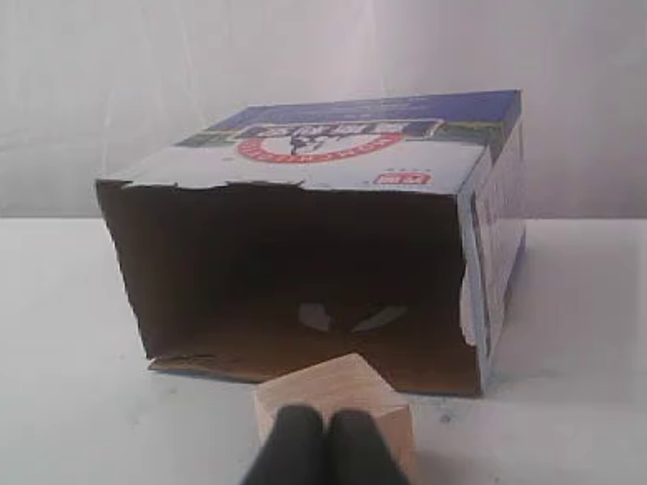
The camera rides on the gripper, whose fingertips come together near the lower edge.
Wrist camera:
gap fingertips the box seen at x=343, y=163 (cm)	39
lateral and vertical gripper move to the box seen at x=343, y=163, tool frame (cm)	2 to the right and 5 down
